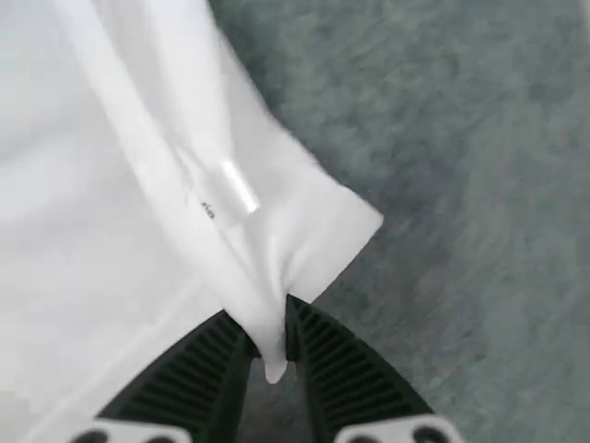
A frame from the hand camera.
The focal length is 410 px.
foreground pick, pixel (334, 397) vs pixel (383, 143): Pixel (334, 397)
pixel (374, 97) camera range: 19.5 centimeters
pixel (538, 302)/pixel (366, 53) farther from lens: Pixel (538, 302)
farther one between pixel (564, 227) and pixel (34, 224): Pixel (564, 227)
